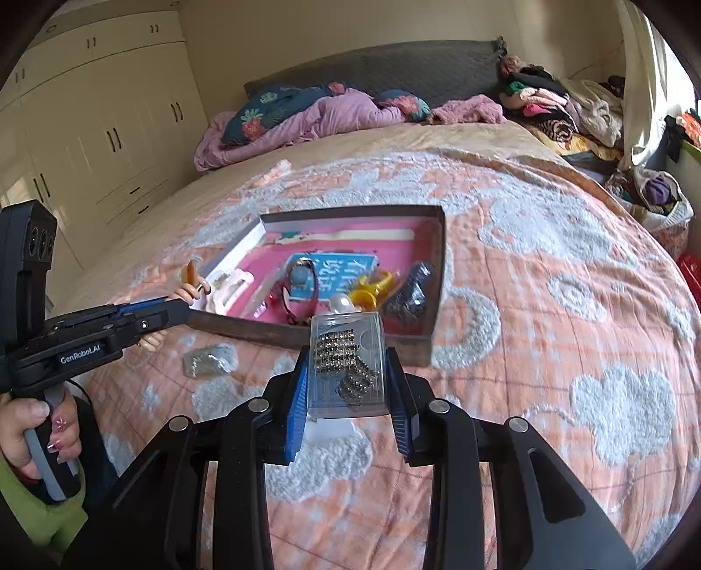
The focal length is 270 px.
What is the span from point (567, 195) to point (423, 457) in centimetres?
55.9

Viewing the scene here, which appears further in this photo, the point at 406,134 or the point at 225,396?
the point at 406,134

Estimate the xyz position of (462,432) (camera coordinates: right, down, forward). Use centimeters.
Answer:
(3.0, 3.9, 6.0)

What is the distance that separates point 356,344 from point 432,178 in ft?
1.71

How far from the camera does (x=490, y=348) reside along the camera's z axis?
0.652ft

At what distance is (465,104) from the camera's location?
3.622ft

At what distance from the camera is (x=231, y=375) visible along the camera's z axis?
0.24 metres

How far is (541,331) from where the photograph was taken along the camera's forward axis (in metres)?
0.19

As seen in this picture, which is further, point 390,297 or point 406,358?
point 390,297

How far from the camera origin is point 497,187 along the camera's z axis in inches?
17.59

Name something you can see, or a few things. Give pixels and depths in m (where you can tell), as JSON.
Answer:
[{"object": "red bracelet", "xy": [292, 297]}, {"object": "bedspread", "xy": [547, 315], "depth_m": 0.203}]

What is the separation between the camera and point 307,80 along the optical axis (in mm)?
1662

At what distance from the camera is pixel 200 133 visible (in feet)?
7.33

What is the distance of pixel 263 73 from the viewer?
5.935 ft

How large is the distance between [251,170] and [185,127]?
1941 mm

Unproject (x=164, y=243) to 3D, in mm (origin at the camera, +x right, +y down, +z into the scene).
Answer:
(-505, -123, 611)

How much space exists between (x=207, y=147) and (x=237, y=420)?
186.6 centimetres

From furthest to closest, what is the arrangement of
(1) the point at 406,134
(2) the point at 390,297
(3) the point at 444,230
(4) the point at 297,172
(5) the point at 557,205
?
(1) the point at 406,134, (4) the point at 297,172, (5) the point at 557,205, (3) the point at 444,230, (2) the point at 390,297
